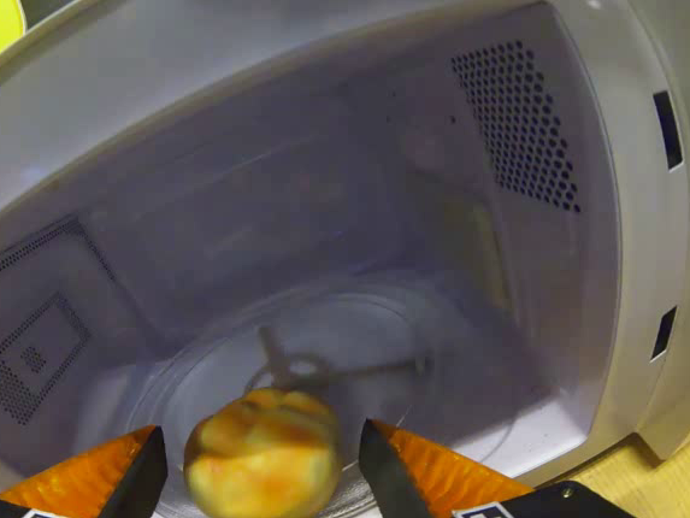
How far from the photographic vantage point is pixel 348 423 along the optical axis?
0.184 meters

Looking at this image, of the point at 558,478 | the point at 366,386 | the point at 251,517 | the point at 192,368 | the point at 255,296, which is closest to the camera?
the point at 251,517

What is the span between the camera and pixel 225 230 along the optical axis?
277 mm

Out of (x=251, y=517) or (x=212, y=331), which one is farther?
(x=212, y=331)

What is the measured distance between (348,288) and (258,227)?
0.274 feet

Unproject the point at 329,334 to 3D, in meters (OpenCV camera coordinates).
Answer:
(-0.009, 0.057, 0.256)

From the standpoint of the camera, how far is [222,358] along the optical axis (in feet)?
0.883

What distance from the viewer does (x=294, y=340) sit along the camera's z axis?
0.862 feet

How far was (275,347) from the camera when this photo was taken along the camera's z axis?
0.262m

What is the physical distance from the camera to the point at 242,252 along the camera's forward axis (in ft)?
0.946

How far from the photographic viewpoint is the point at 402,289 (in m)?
0.270

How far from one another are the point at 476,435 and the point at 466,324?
81mm

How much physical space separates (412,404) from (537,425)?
67mm

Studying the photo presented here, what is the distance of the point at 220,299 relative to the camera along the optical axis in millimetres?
304

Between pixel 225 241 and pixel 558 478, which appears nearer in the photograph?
pixel 558 478

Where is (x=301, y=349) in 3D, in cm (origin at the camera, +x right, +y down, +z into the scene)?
(-2.7, 6.8, 25.1)

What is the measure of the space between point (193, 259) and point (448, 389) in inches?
8.28

